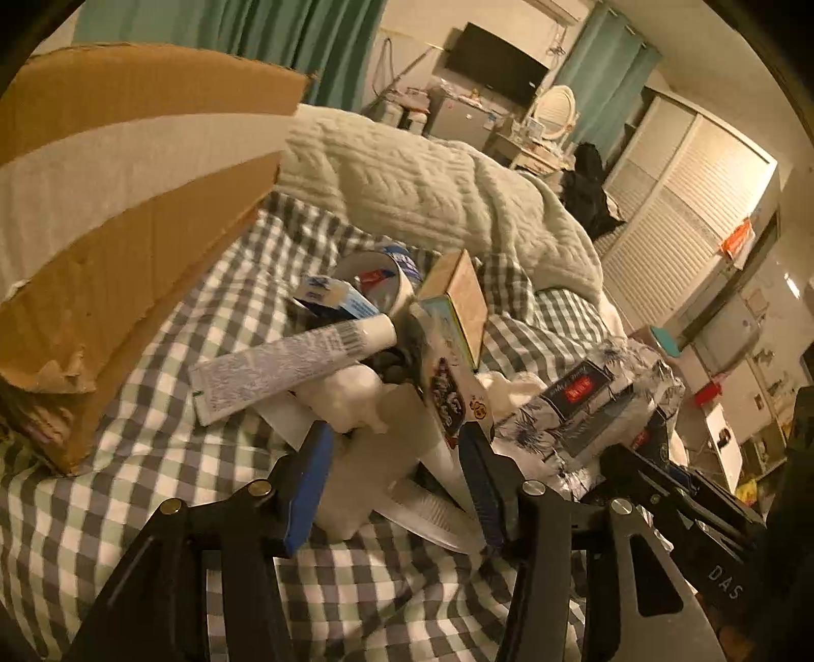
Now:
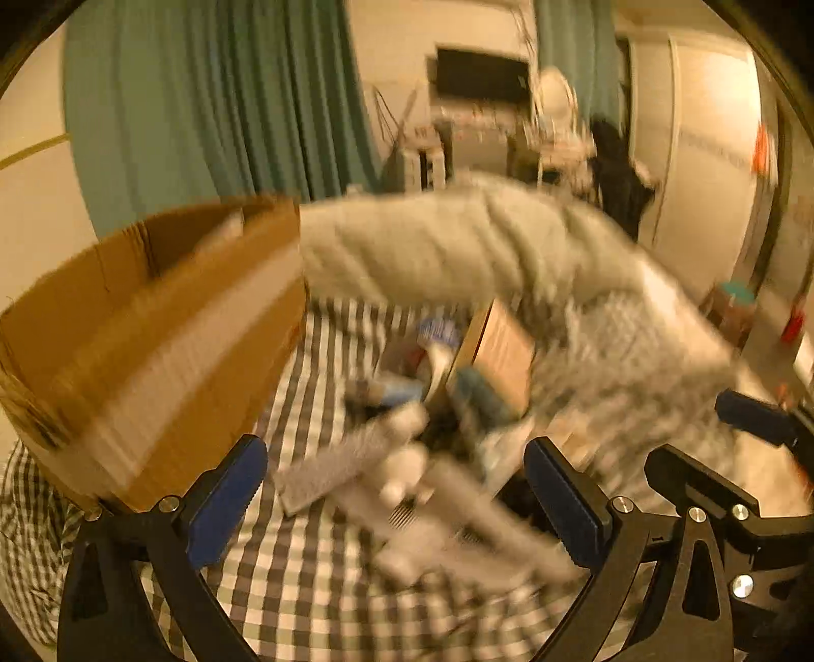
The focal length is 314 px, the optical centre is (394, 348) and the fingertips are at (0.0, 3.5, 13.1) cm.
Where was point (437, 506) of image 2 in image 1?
[386, 445]
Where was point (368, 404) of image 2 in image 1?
[320, 308]
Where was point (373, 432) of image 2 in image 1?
[331, 336]
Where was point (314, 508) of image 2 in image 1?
[232, 422]
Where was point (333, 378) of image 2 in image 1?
[276, 277]
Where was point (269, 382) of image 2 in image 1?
[208, 259]
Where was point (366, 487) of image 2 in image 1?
[300, 406]
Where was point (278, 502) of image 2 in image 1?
[191, 406]
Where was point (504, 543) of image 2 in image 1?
[461, 500]
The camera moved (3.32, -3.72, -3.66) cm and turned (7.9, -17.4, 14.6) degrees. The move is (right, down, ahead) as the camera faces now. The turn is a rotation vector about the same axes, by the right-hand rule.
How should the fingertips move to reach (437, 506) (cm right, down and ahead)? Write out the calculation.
In image 1: (386, 445)
Lens distortion: significant, but it mostly cancels in the depth
Without the rotation = (386, 445) rotated by (-7.9, 17.4, -14.6) degrees = (519, 487)
Disparity in x = 519 − 437 = 82 px
Pixels from centre = 519 − 394 = 125 px
Depth = (focal length × move right − pixels from centre × move ahead) ÷ disparity = (314 × 3.32 − 125 × (-3.66)) ÷ 82 = (1042.48 − (-457.5)) ÷ 82 = 1499.98 ÷ 82 = 18.3 cm
Right of the camera ≈ 2.7 cm
Down from the camera ≈ 10.1 cm
Offset = (right, down, depth) − fingertips = (2.7, 10.1, 18.3) − (0.0, 3.5, 13.1) = (2.7, 6.6, 5.2) cm
Is that point where the fingertips would close? no
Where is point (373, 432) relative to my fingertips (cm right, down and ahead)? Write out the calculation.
In image 1: (331, 336)
Lens distortion: small
Without the rotation = (331, 336) rotated by (-7.9, 17.4, -14.6) degrees = (431, 383)
Disparity in x = 431 − 373 = 58 px
Pixels from centre = 431 − 394 = 37 px
Depth = (focal length × move right − pixels from centre × move ahead) ÷ disparity = (314 × 3.32 − 37 × (-3.66)) ÷ 58 = (1042.48 − (-135.42)) ÷ 58 = 1177.9 ÷ 58 = 20.3 cm
Right of the camera ≈ -1.4 cm
Down from the camera ≈ 5.6 cm
Offset = (right, down, depth) − fingertips = (-1.4, 5.6, 20.3) − (0.0, 3.5, 13.1) = (-1.4, 2.1, 7.2) cm
Is that point where the fingertips would close? no
